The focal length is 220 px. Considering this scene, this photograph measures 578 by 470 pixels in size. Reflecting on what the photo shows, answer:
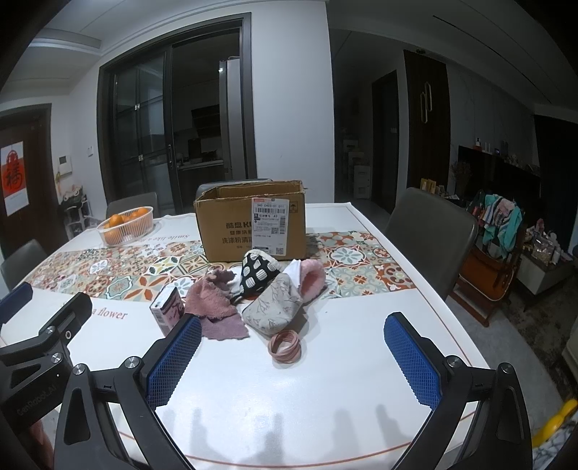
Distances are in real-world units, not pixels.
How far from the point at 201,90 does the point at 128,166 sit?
7.288ft

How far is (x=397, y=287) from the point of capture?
0.39 m

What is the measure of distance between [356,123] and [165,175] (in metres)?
3.29

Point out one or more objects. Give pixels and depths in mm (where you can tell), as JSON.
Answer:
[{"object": "black-and-white patterned pouch", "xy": [258, 273], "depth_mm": 373}, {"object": "cardboard box", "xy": [249, 224], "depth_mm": 451}, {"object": "grey floral slipper", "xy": [275, 307], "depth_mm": 318}, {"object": "mauve cloth", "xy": [215, 307], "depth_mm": 331}, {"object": "pink hair-tie coil", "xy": [285, 347]}, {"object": "worktop", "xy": [343, 380], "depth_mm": 234}]

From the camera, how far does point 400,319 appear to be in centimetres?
9.6

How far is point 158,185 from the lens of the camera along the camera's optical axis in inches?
66.96

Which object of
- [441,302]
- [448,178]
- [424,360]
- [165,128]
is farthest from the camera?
[448,178]

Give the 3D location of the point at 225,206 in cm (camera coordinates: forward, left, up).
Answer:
(43.3, 13.4, 8.6)

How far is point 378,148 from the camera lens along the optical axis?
3.13 metres

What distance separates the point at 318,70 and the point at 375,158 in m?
2.33

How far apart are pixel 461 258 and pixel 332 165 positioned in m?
1.39

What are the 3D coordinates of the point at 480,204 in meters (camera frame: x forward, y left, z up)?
(0.993, -1.163, 0.277)

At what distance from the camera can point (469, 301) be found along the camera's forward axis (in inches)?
46.39

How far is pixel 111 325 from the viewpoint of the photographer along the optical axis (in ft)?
0.98

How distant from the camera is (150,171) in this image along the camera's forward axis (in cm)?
163.1

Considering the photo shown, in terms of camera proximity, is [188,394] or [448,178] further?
[448,178]

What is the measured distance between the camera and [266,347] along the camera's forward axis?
0.939 ft

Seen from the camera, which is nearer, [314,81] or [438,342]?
[438,342]
